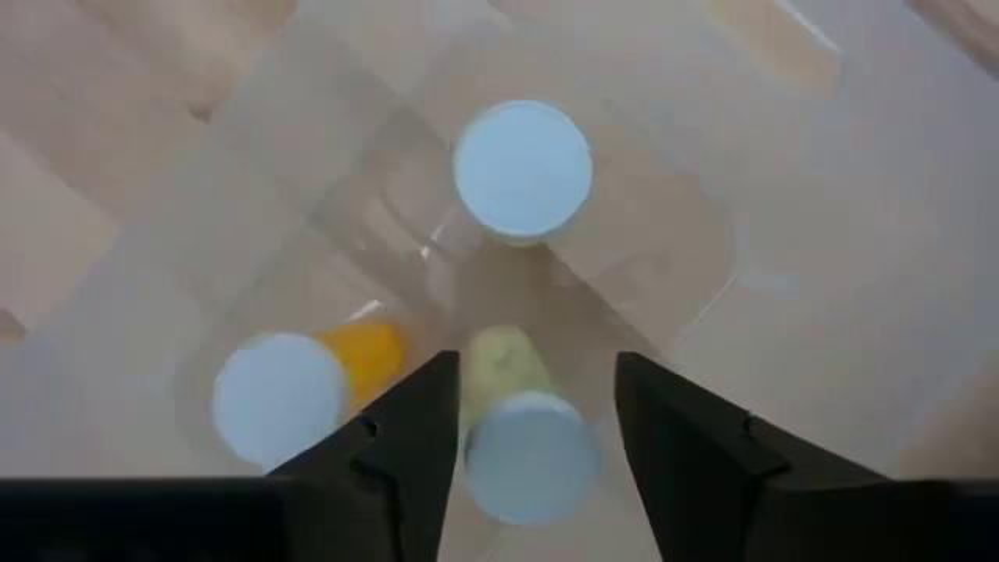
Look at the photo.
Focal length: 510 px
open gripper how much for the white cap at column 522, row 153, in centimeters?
2.6 centimeters
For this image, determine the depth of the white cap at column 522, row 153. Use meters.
0.098 meters
